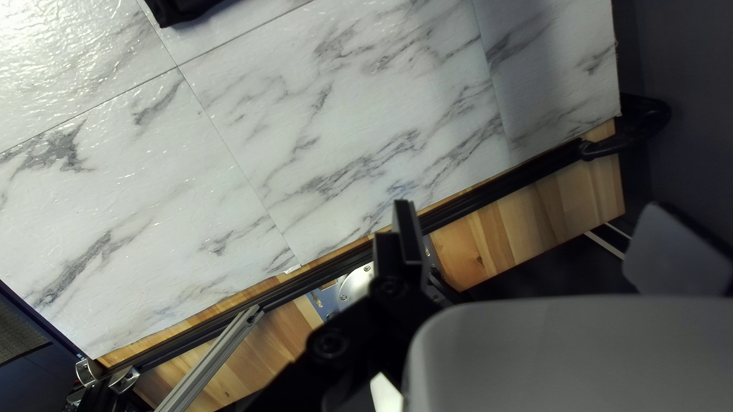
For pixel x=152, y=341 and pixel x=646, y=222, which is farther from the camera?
pixel x=152, y=341
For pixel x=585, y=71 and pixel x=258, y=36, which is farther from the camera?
pixel x=585, y=71
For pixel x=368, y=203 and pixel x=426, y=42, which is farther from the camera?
pixel x=368, y=203
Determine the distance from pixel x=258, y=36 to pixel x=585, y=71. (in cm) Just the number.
38.4
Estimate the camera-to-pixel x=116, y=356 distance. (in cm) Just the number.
54.6
